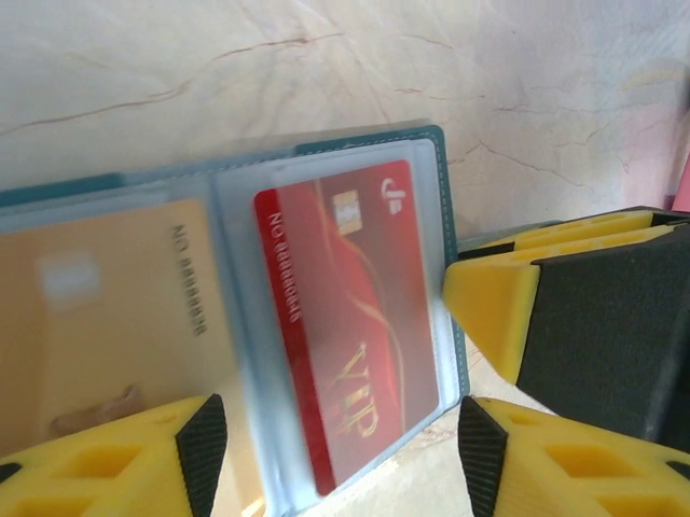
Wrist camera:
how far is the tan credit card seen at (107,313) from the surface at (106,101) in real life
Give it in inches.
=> about 1.7 inches
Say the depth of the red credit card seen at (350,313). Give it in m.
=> about 0.116 metres
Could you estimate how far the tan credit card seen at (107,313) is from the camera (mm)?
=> about 81 millimetres
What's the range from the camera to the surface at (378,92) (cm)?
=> about 12.9 centimetres
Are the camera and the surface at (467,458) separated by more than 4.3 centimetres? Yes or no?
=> yes
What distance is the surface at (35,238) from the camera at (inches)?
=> about 2.9 inches
